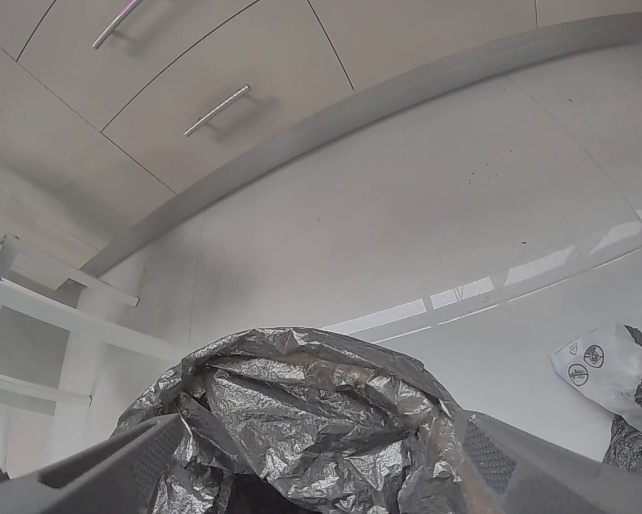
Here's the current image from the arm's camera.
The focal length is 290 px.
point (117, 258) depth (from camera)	87 cm.
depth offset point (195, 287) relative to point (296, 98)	12 cm.
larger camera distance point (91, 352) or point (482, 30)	Point (91, 352).
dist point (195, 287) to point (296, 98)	45 cm.
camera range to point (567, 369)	25 cm.
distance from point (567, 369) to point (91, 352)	113 cm.
